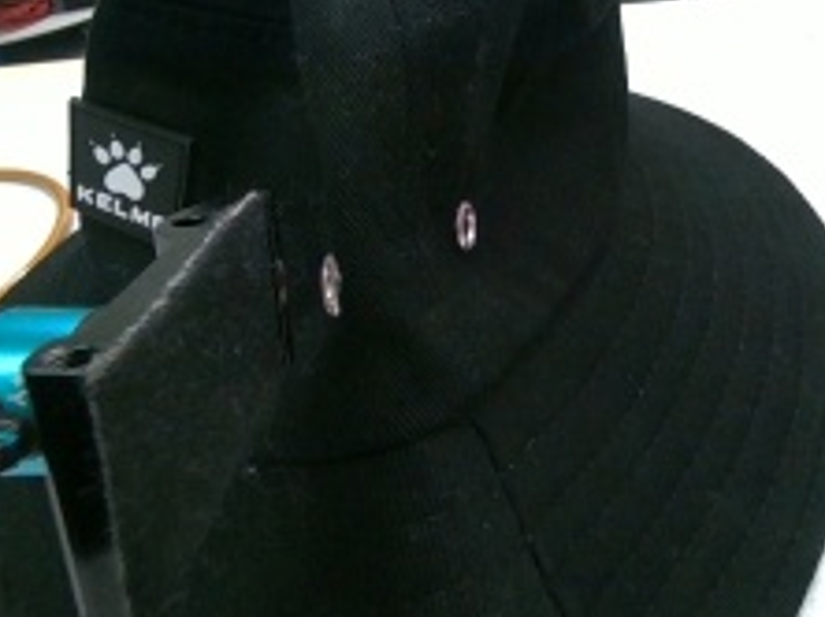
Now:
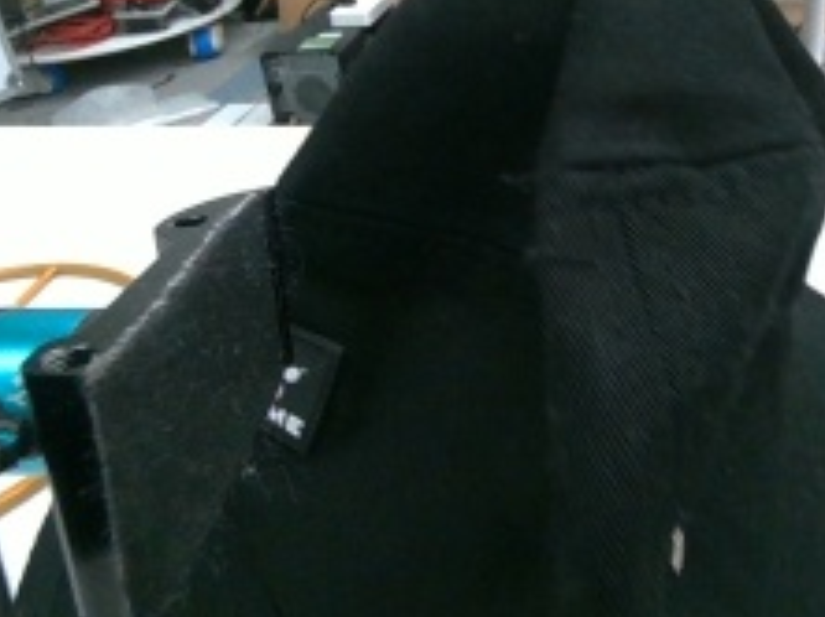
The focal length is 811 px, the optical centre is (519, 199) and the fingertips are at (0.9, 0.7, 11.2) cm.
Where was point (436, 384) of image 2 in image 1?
[277, 158]
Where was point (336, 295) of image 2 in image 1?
[181, 90]
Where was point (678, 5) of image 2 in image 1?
out of view
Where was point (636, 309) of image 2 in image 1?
out of view
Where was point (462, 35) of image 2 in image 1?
out of view
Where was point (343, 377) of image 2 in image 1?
[197, 169]
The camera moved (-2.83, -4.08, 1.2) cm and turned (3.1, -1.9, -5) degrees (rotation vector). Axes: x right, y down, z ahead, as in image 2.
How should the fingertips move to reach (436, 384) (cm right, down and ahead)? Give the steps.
Same point in image 1: (277, 158)
Lens distortion: small
Corrected for the turn = (277, 158) rotated by (-3.1, 1.9, 5) degrees = (309, 183)
Disparity in y = 183 - 384 = -201 px
Pixels from centre = 183 - 199 = -16 px
Depth = (focal length × move down - pixels from centre × move ahead) / disparity = (811 × (-4.08) - (-16) × 1.2) / (-201) = (-3308.88 - (-19.2)) / (-201) = -3289.68 / (-201) = 16.4 cm
Right of the camera = (x - centre x) × depth / focal length = (436 - 519) × 16.4 / 811 = -1.7 cm
Down from the camera = (y - centre y) × depth / focal length = (384 - 199) × 16.4 / 811 = 3.7 cm
From the fingertips = (right, down, depth) - fingertips = (-1.7, 3.7, 16.4) - (0.9, 0.7, 11.2) = (-2.6, 3.0, 5.2) cm
If I closed now, would that point be between the fingertips? no
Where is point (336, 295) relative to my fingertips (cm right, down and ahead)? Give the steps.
Same point in image 1: (181, 90)
Lens distortion: small
Corrected for the turn = (181, 90) rotated by (-3.1, 1.9, 5) degrees = (223, 108)
Disparity in y = 108 - 295 = -187 px
Pixels from centre = 108 - 199 = -91 px
Depth = (focal length × move down - pixels from centre × move ahead) / disparity = (811 × (-4.08) - (-91) × 1.2) / (-187) = (-3308.88 - (-109.2)) / (-187) = -3199.68 / (-187) = 17.1 cm
Right of the camera = (x - centre x) × depth / focal length = (336 - 519) × 17.1 / 811 = -3.9 cm
Down from the camera = (y - centre y) × depth / focal length = (295 - 199) × 17.1 / 811 = 2.0 cm
From the fingertips = (right, down, depth) - fingertips = (-3.9, 2.0, 17.1) - (0.9, 0.7, 11.2) = (-4.8, 1.3, 5.9) cm
If I closed now, would that point be between the fingertips? no
